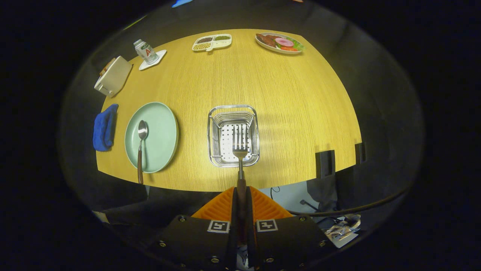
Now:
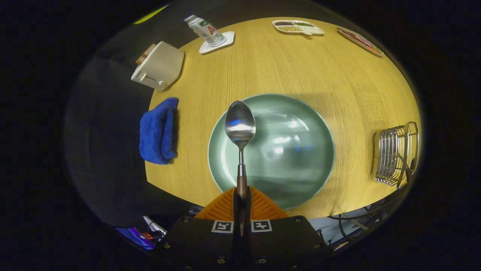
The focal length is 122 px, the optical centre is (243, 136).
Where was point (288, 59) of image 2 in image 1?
[178, 77]
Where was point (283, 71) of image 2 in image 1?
[169, 87]
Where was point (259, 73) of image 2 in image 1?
[157, 89]
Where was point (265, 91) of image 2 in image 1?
[155, 102]
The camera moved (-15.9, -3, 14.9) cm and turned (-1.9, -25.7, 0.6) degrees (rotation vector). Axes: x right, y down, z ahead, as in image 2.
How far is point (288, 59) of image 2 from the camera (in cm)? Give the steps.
Same point in image 1: (178, 77)
Lens distortion: too large to triangulate
Depth by eye ≈ 19.7 cm
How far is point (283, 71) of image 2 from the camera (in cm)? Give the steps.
Same point in image 1: (169, 87)
Lens distortion: too large to triangulate
Depth by eye ≈ 19.9 cm
